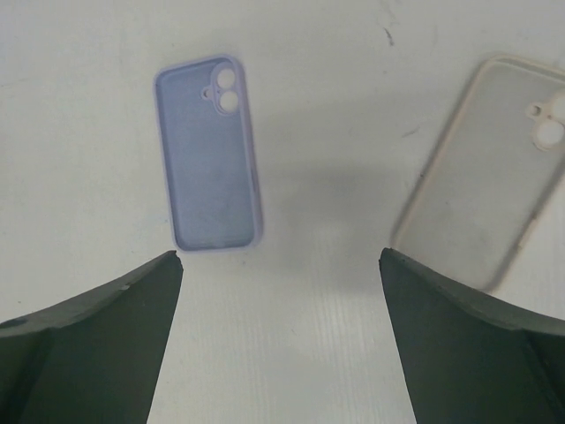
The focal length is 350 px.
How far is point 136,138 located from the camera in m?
0.293

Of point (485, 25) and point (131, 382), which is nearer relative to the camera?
point (131, 382)

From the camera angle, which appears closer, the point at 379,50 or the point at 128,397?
the point at 128,397

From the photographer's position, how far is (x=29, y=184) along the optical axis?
1.067ft

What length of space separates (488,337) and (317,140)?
205 mm

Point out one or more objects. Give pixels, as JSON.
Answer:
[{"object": "empty clear case", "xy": [494, 169]}]

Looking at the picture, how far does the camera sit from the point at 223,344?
0.958 ft

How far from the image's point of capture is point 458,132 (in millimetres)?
232

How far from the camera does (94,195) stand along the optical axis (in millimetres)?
309

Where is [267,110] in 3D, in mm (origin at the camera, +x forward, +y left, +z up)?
(265, 13, 82)

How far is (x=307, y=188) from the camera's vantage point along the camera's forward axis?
263 mm

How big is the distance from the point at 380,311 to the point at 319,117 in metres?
0.152

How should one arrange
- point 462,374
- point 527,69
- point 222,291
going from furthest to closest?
1. point 222,291
2. point 527,69
3. point 462,374

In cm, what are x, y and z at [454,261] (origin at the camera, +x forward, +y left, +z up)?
(24.1, -12.0, -3.1)

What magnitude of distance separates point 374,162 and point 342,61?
7.8cm

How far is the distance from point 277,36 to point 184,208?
15.4 centimetres

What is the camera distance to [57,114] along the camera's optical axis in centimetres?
31.0

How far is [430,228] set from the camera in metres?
0.242
